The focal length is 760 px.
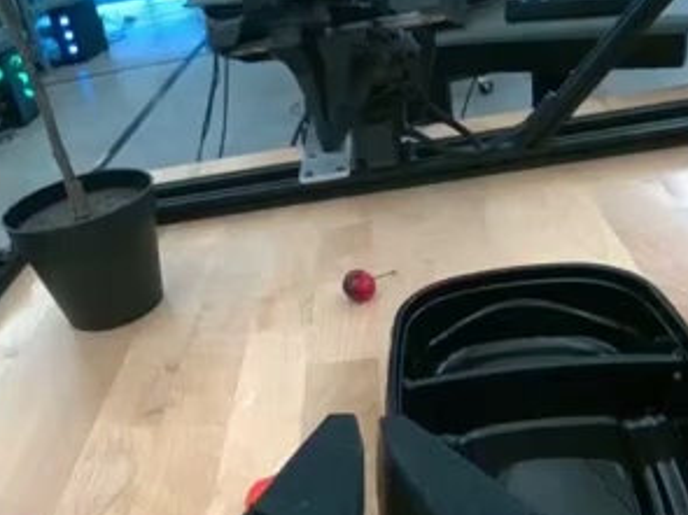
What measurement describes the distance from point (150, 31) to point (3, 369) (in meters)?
5.717

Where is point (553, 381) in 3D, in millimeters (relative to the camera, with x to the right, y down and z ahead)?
(111, 66, 402)

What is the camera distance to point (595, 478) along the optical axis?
374 mm

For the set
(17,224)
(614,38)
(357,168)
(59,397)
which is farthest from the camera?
(357,168)

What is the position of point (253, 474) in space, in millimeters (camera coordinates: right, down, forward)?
(-52, 123, 416)

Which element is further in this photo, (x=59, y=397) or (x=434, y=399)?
(x=59, y=397)

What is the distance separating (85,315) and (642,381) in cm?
41.0

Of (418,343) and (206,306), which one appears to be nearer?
(418,343)

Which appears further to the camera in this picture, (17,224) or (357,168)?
(357,168)

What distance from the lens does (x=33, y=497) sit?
42.5 centimetres

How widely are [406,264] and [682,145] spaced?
0.311 m

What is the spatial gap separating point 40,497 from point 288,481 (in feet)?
1.320

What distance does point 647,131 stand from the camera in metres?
0.732

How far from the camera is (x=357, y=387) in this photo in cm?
47.5

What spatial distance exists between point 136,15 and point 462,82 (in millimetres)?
5203

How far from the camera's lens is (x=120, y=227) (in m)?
0.558

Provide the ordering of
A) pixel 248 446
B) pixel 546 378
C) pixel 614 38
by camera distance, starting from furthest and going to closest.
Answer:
pixel 614 38
pixel 248 446
pixel 546 378

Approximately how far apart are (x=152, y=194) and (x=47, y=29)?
5.473 metres

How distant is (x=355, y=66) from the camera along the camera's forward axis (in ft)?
1.756

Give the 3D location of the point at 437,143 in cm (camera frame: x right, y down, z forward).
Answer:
(9.0, -11.1, 75.9)

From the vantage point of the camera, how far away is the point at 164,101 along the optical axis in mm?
4287

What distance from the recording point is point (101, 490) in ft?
1.388

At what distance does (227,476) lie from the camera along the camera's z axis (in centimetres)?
41.7
